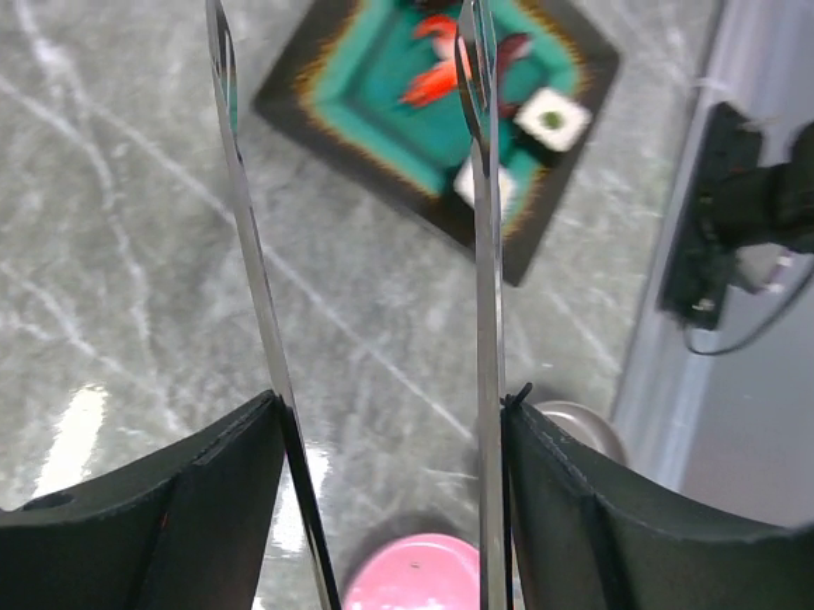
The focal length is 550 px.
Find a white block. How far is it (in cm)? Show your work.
Pixel: (555, 119)
Edge pixels: (529, 101), (579, 137)
Apparent span = √((579 − 529)² + (137 − 101)²) = 62 px
Physical span ≈ 4.2 cm
Distance from the camera = focal length × physical span ÷ apparent span = 550 × 4.2 ÷ 62 = 37.3 cm
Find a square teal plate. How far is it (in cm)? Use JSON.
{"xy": [337, 83], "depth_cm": 33.5}
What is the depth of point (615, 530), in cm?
6.5
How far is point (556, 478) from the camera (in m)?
0.091
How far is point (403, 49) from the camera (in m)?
0.356
